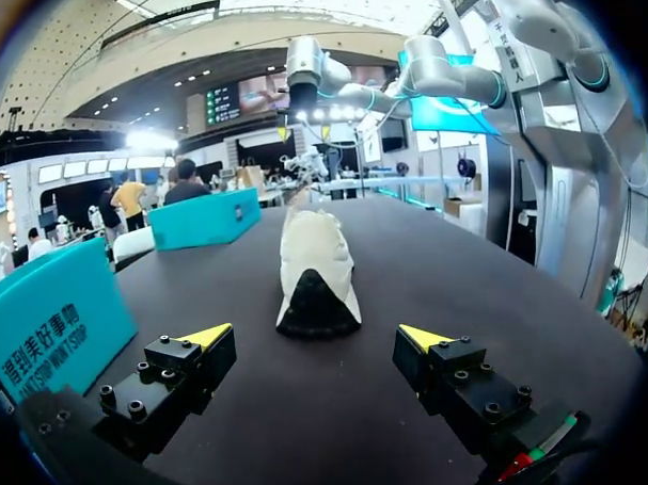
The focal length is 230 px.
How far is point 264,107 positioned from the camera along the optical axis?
5436mm

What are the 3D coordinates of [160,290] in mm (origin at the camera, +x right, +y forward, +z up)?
(-310, 341, -92)

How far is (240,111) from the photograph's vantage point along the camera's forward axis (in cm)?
540.5

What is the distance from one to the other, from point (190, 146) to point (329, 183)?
5832 millimetres

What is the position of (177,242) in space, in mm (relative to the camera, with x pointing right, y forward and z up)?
(-459, 604, 0)

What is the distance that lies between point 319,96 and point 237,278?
59.6 cm

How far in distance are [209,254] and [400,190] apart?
15.781ft

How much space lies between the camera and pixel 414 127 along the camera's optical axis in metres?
1.336

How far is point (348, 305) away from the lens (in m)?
0.228

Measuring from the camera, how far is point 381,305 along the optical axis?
0.875 ft

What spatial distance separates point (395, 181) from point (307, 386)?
102.30 inches

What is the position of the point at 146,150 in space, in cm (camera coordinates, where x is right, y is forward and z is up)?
(-526.5, 478.8, 277.1)

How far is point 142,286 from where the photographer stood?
1.174ft

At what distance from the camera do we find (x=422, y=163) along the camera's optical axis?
4545mm

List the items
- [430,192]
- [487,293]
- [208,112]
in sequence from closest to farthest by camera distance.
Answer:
[487,293], [430,192], [208,112]

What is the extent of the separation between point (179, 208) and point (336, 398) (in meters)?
0.649

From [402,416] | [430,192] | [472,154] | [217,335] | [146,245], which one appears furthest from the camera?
[430,192]

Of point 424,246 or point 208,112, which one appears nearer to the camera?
point 424,246

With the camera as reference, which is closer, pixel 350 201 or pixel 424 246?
pixel 424 246

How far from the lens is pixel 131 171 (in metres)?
4.451

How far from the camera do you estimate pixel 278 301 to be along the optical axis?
299mm

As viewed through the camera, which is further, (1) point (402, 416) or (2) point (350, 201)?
(2) point (350, 201)

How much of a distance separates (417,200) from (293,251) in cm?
500.9
